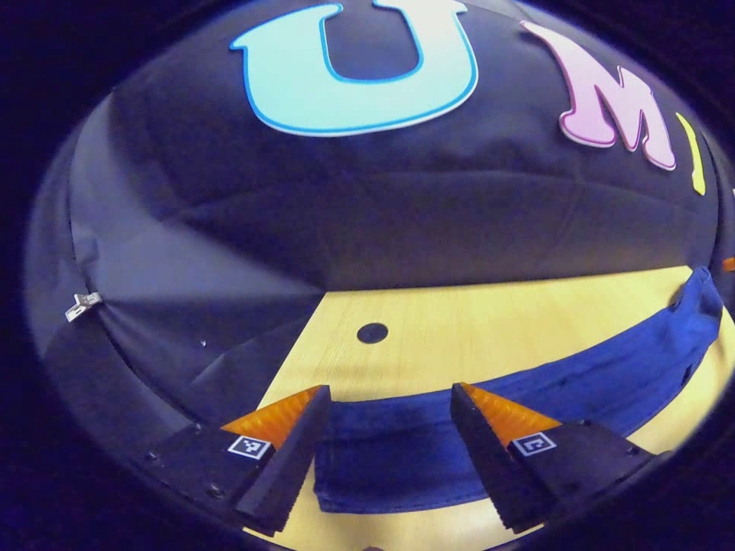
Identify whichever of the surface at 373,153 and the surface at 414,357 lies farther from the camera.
the surface at 414,357
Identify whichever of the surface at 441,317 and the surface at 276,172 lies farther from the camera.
the surface at 441,317
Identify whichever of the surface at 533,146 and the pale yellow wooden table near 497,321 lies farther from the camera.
the pale yellow wooden table near 497,321
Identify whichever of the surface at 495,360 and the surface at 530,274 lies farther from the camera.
the surface at 530,274
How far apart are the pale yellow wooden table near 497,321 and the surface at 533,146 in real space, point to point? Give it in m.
about 0.325 m
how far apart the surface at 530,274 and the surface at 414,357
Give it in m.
about 0.296 m
